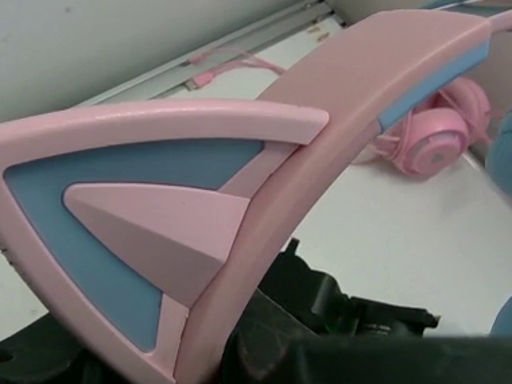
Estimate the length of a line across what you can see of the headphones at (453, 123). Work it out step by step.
Physical size ≈ 15.4 cm
Endpoints: (393, 163), (488, 100)
Apparent size = √((488 - 393)² + (163 - 100)²) = 114 px
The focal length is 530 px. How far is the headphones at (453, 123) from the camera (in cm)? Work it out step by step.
Depth = focal length × physical size / apparent size = 530 × 15.4 / 114 = 71.6 cm
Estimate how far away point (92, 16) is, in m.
0.619
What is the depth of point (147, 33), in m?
0.711
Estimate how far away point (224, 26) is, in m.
0.817
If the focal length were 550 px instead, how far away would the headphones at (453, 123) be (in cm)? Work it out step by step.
Depth = focal length × physical size / apparent size = 550 × 15.4 / 114 = 74.3 cm
